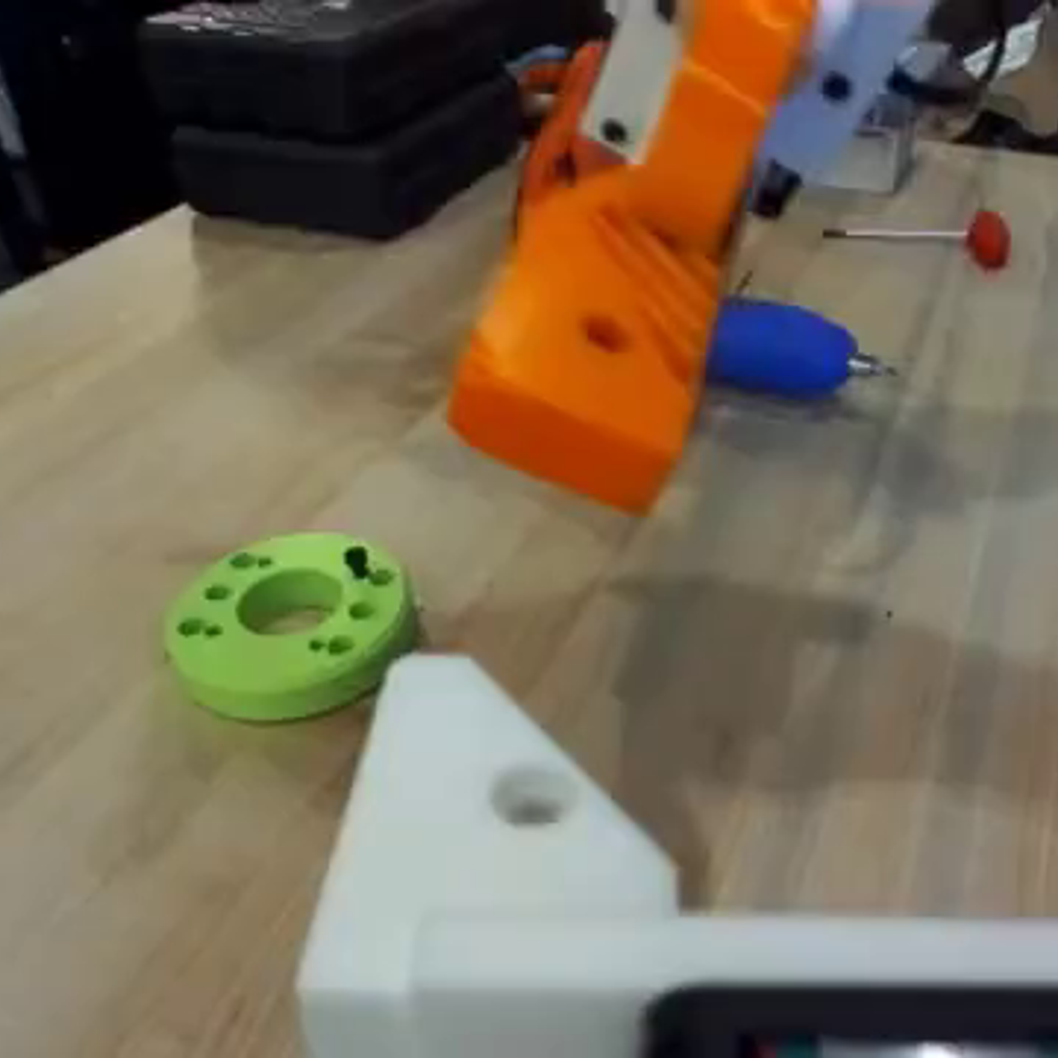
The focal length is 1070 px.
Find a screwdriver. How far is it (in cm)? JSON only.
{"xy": [783, 354], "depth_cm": 54.2}
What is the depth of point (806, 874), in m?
0.334
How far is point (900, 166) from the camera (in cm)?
81.9
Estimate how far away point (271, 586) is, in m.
0.414
